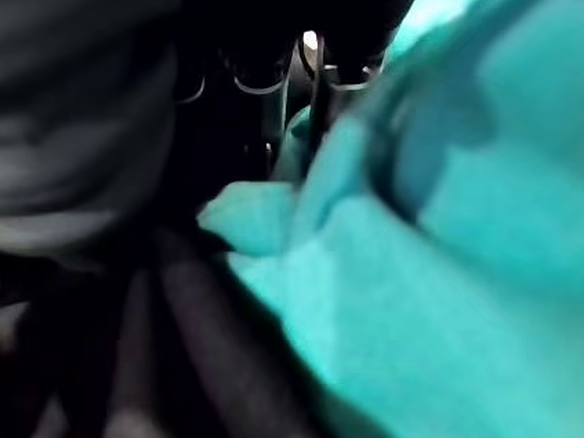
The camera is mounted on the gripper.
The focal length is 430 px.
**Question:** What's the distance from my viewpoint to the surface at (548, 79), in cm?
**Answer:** The depth is 8.1 centimetres.

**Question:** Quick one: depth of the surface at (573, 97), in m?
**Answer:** Around 0.078 metres.

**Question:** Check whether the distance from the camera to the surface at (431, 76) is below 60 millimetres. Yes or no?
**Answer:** No.

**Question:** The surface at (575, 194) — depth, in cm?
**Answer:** Around 8.2 centimetres.

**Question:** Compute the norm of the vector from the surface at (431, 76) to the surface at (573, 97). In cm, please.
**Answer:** About 2.2 centimetres.

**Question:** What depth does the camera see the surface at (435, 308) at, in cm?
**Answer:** Roughly 5.4 centimetres.

